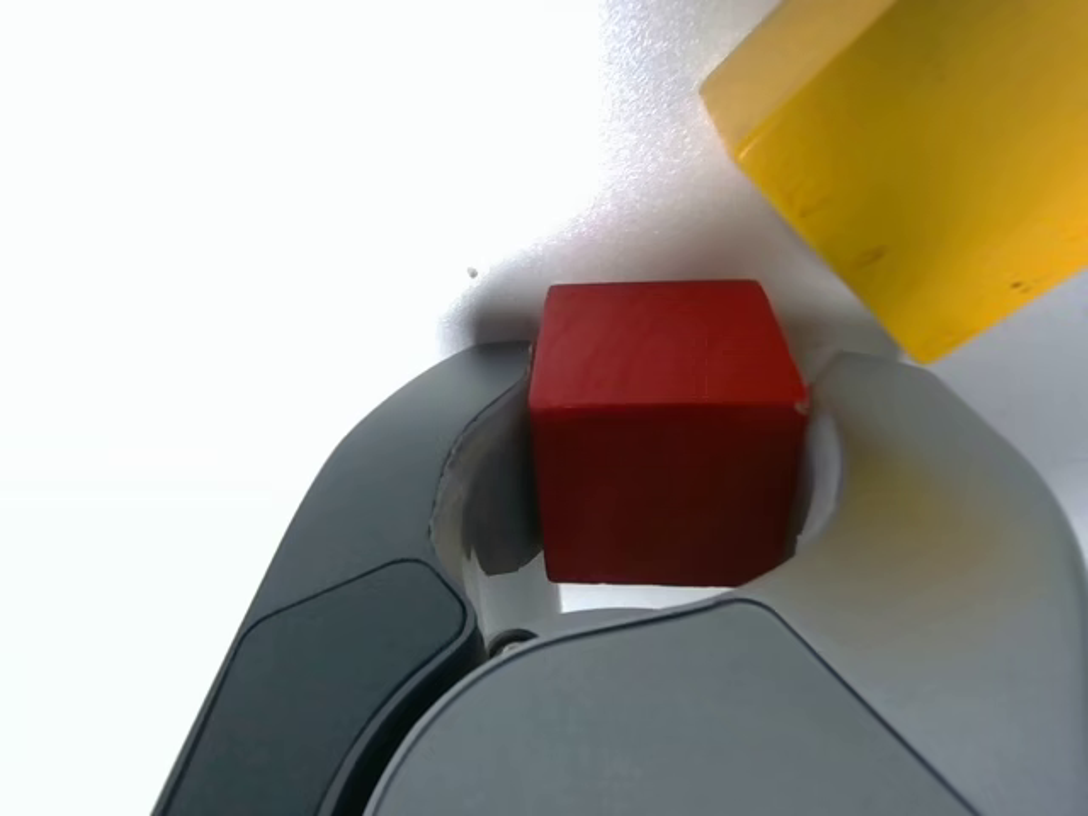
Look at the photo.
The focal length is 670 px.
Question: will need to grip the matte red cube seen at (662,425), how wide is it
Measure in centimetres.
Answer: My estimate is 4.0cm.

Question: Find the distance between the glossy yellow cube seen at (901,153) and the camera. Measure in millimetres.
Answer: Roughly 71mm from the viewpoint.

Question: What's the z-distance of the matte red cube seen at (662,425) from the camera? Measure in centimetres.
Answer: About 9.6cm from the camera.

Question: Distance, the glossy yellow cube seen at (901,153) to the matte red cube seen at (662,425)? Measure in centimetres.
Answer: Straight line: 4.5cm.

